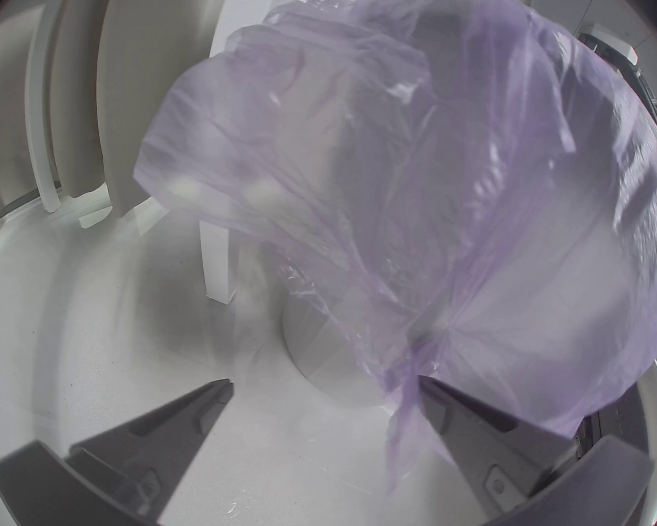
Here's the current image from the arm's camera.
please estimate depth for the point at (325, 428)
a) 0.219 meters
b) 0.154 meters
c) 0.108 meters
b
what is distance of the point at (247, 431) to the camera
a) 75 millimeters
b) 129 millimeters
b
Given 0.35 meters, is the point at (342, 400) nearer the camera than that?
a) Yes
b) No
a
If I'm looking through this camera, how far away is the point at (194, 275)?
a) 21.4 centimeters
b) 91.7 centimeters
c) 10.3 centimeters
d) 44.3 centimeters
a
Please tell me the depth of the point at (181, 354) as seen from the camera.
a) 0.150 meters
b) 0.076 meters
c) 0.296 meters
a
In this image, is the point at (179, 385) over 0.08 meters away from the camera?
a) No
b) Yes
b
